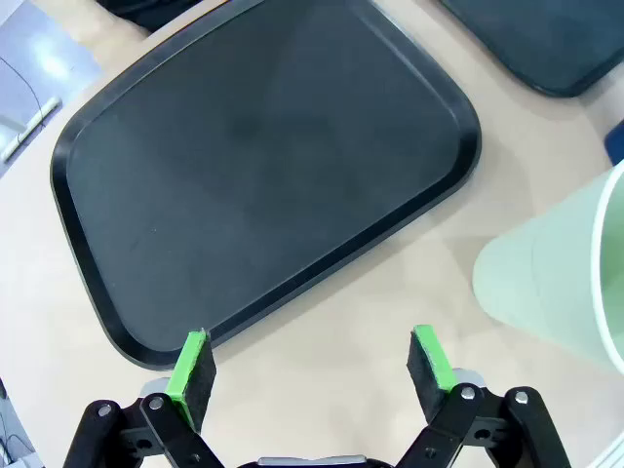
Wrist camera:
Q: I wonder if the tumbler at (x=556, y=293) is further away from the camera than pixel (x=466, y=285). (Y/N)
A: N
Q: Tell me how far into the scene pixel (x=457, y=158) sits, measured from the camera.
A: 24.8 cm
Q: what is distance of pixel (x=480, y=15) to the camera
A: 26.2 cm
